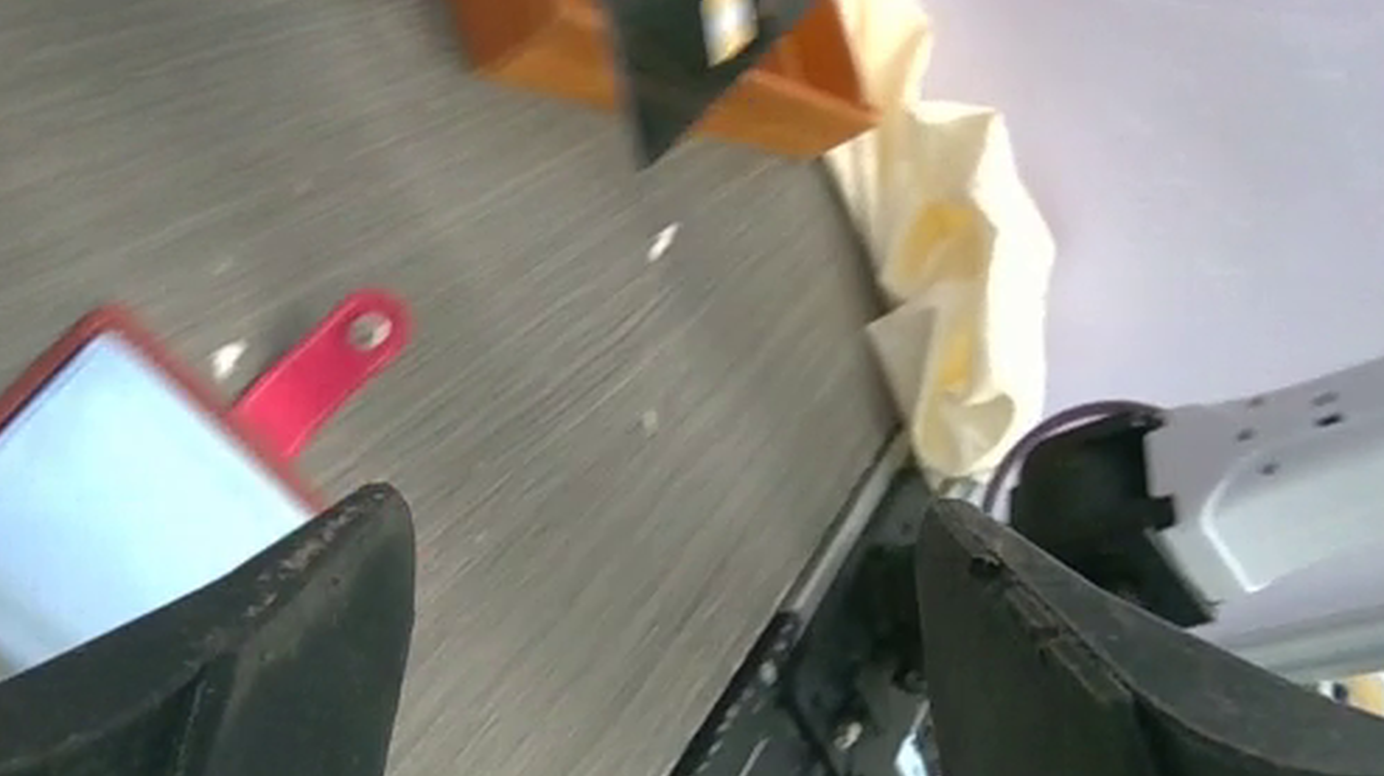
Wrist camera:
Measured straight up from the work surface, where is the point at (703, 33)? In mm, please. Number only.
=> 192
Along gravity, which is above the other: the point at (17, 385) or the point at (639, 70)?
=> point at (639, 70)
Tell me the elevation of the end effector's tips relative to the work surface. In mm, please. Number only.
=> 178
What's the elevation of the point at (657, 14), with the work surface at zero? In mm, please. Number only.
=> 192
